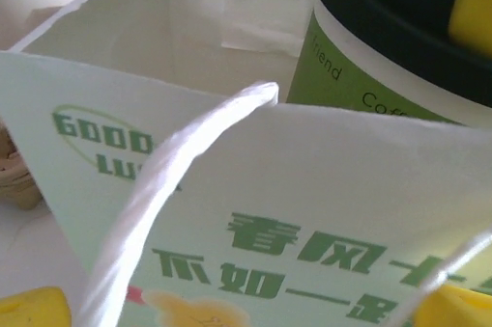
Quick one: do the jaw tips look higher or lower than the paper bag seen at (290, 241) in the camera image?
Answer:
lower
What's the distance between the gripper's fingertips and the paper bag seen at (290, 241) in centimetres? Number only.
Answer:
2.0
